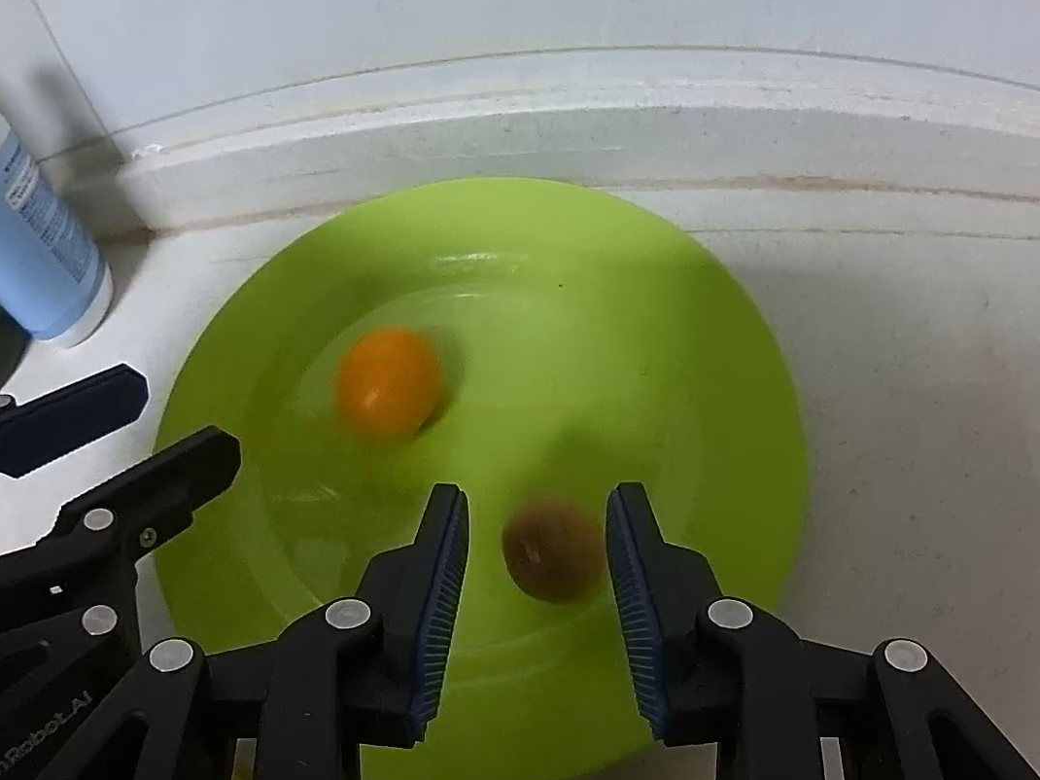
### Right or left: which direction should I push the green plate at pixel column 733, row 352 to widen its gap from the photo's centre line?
right

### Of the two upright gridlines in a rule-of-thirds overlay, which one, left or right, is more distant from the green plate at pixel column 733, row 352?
left

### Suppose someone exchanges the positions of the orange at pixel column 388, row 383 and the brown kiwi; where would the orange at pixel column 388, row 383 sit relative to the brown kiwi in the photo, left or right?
right

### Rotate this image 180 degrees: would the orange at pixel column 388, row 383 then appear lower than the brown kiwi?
yes

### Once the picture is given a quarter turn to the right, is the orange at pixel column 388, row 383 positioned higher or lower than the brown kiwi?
higher

